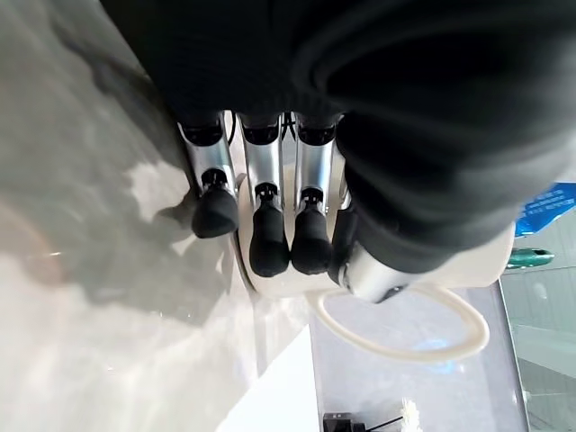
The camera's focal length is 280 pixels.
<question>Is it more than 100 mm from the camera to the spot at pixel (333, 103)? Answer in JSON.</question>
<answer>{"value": false}</answer>
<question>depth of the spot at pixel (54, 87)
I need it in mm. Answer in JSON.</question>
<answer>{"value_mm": 74}</answer>
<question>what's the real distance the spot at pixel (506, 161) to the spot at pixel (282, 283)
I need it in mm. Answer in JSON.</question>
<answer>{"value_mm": 152}</answer>
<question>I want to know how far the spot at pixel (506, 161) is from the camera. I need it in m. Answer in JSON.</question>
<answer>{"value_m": 0.048}</answer>
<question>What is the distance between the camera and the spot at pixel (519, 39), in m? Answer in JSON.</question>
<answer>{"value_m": 0.039}</answer>
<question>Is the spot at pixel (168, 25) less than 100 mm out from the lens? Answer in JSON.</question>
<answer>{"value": true}</answer>
